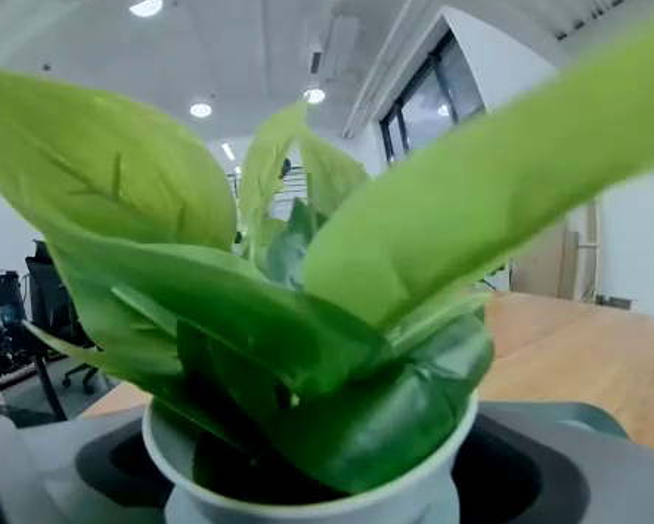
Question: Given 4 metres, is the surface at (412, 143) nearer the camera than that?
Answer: no

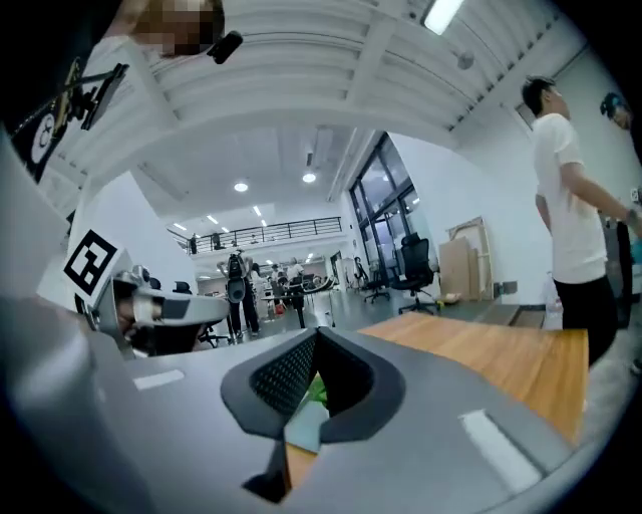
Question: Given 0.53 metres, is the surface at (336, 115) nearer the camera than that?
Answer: no

